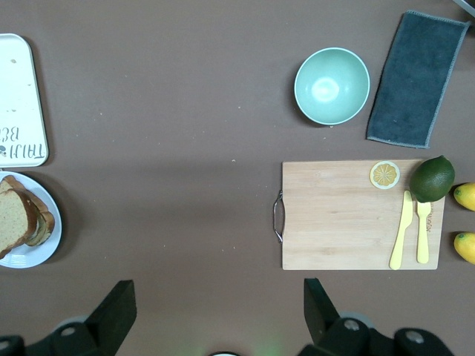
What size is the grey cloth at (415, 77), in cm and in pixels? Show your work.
Physical size ≈ 24.0 cm
Edges: (393, 144), (436, 17)
Size in pixels = √((436 − 393)² + (144 − 17)²) = 134 px
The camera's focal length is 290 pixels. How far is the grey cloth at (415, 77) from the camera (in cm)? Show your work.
Depth = focal length × physical size / size in pixels = 290 × 24.0 / 134 = 51.9 cm
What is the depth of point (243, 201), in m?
0.611
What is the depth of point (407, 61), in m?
0.539
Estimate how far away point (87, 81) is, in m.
0.581
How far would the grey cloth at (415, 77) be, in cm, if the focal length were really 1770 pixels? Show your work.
Depth = focal length × physical size / size in pixels = 1770 × 24.0 / 134 = 317.0 cm
